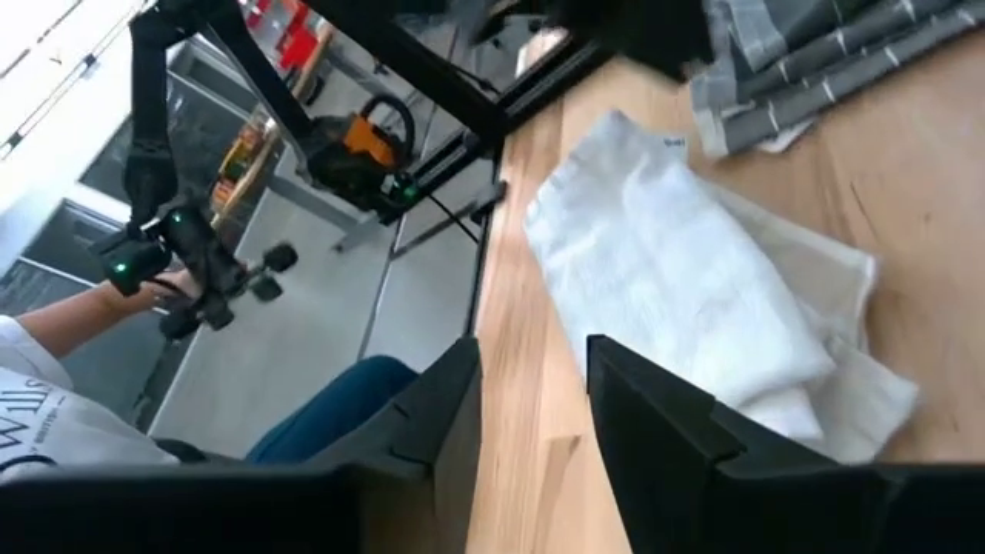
left or right of the gripper, the towel at pixel 679,276? right
How far back from the lens is the towel at pixel 679,276, in centimetres? Just the number. 27.1
